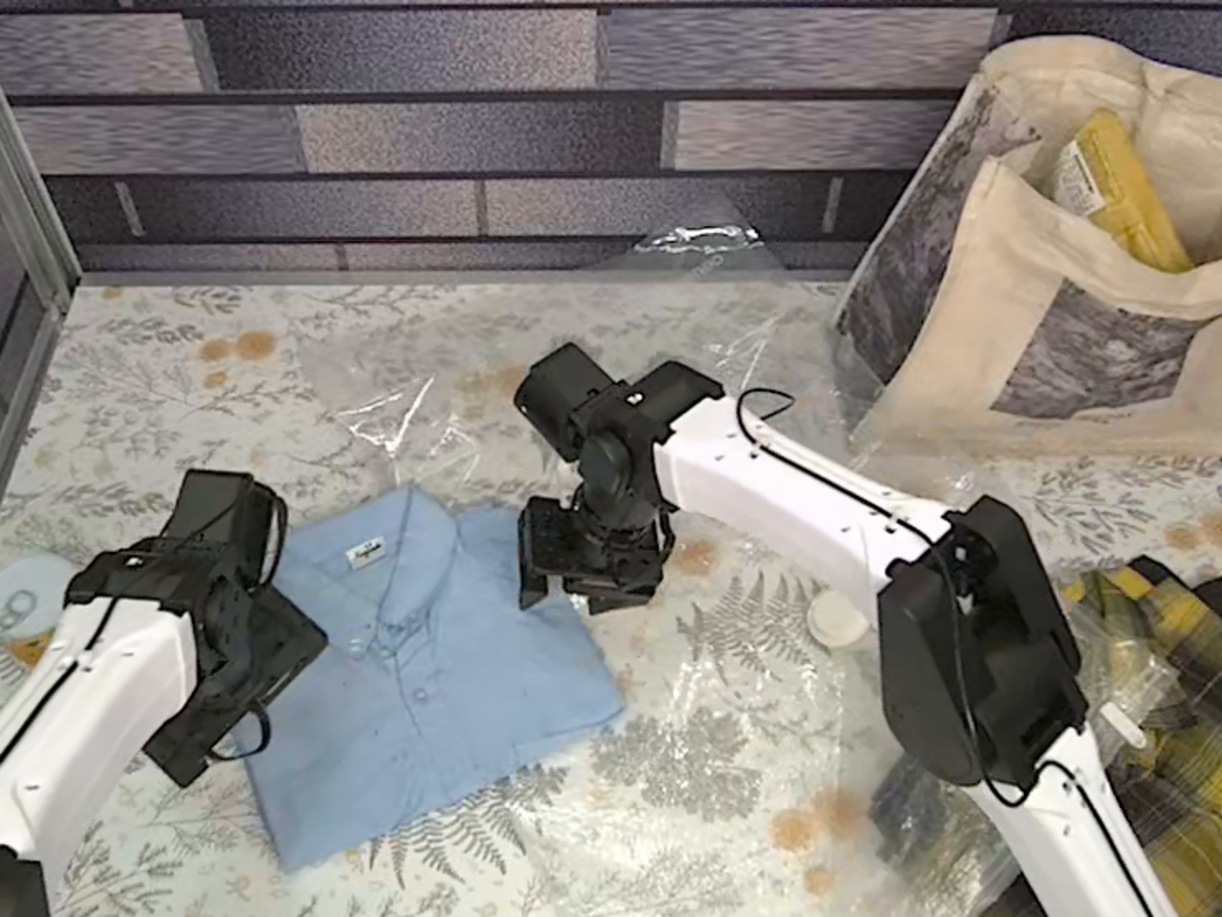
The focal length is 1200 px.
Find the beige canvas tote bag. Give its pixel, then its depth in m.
(1059, 247), 0.891 m
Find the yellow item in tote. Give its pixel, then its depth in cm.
(1097, 177), 99.1 cm
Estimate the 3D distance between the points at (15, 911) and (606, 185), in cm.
89.4
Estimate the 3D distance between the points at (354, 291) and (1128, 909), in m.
0.87
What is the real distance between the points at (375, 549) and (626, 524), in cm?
26.2
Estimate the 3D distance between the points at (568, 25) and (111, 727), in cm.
73.1
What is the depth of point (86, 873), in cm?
86.3
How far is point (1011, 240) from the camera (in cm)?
92.0
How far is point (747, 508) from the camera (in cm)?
68.9
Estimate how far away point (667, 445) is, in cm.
71.6
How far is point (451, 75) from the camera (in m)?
1.10
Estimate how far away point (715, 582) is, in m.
1.01
